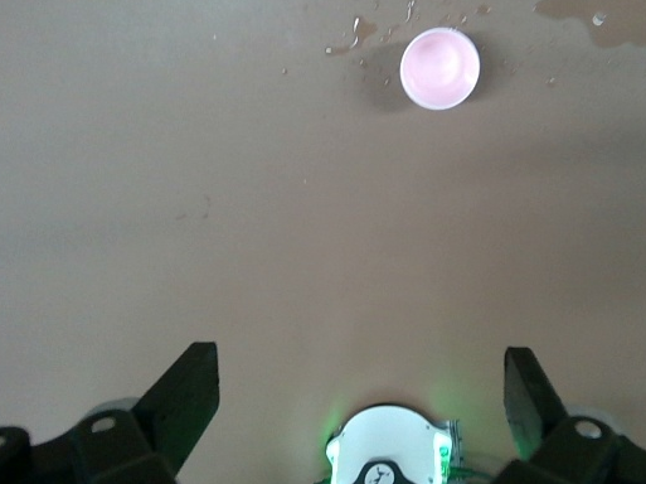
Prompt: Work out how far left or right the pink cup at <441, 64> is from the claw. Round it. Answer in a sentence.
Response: The left/right gap between the gripper fingers and the pink cup at <441, 64> measures 6 centimeters right.

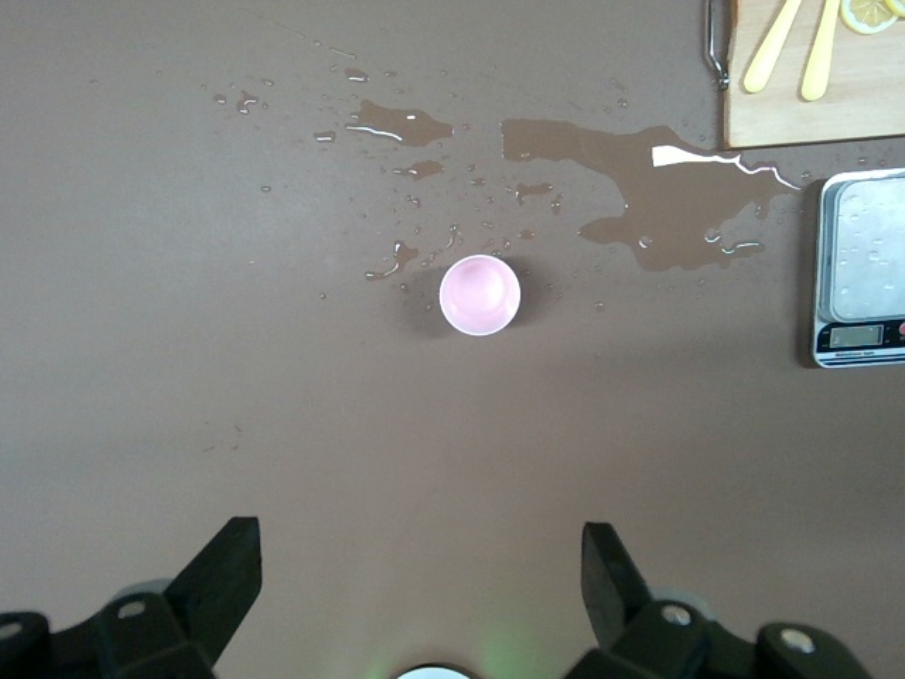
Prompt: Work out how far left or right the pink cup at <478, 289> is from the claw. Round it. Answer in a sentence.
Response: The left/right gap between the gripper fingers and the pink cup at <478, 289> measures 3 centimeters right.

